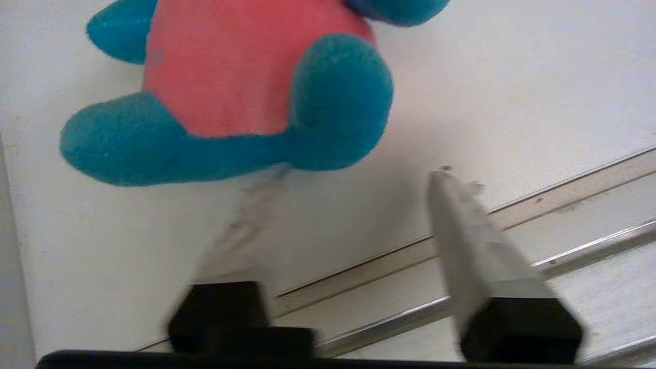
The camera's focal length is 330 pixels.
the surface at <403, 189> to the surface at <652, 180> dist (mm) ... 104
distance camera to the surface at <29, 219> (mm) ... 177
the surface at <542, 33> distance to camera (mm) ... 151
